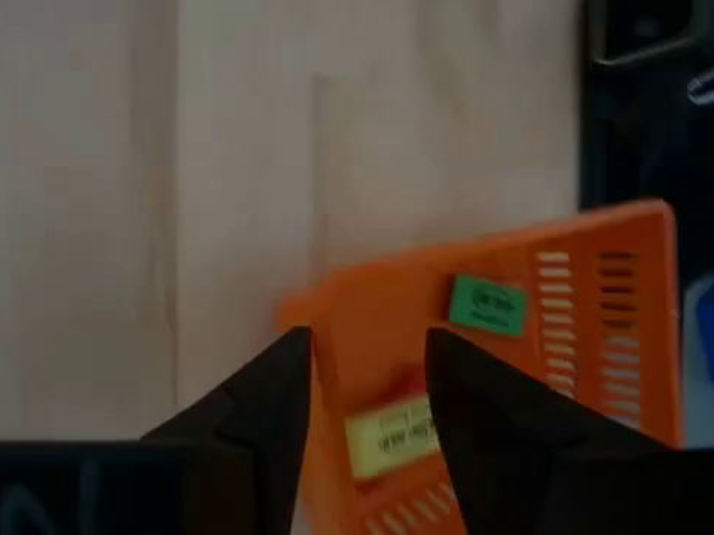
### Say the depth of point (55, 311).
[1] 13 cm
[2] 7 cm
[1]

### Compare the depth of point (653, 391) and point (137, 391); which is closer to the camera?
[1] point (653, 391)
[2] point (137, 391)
[2]

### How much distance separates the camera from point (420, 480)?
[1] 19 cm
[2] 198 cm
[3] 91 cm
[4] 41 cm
[1]

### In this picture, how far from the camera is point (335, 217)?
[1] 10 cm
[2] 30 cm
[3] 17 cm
[3]

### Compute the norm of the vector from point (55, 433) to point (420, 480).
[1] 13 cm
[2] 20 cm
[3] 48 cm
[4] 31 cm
[1]

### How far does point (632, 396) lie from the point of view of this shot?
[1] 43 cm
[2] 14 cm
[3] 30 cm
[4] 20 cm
[4]

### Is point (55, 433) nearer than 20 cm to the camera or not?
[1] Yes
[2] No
[1]

